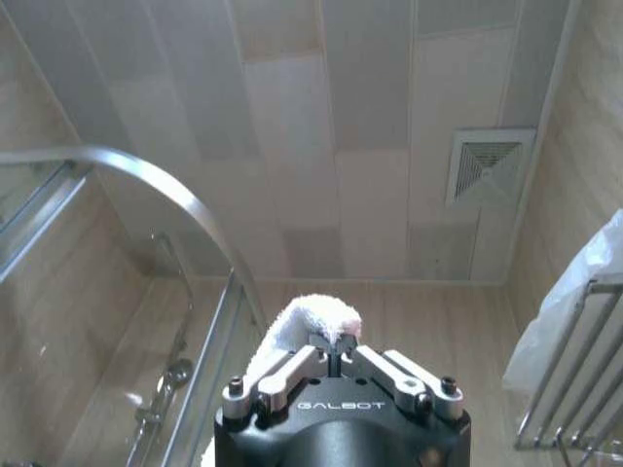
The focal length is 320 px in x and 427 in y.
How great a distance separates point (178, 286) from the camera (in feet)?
6.026

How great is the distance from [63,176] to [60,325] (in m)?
0.588

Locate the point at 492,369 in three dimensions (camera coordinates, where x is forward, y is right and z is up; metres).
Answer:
(1.333, 0.742, -0.415)

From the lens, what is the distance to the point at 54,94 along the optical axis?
4.653 ft

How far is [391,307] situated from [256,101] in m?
0.963

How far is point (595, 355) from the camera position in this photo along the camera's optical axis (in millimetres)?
675

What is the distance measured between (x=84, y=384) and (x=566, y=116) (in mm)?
2108

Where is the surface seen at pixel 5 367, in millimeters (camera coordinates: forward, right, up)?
(1186, -1170, -364)

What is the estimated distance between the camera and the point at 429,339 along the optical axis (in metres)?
1.458

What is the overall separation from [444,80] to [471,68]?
0.293ft

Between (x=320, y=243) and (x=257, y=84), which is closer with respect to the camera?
(x=257, y=84)

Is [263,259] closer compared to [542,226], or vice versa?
[542,226]

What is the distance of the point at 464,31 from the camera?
104.3 centimetres

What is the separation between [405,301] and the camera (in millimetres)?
1594

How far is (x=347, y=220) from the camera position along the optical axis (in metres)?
1.515

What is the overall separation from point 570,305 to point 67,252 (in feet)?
5.989

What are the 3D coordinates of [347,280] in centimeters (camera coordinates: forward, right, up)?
(172.0, 16.7, -17.1)

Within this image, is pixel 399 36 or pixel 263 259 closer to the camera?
pixel 399 36

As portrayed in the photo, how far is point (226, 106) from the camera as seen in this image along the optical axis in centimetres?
132.2

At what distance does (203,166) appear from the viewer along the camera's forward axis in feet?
4.912

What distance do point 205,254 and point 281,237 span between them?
1.448 ft
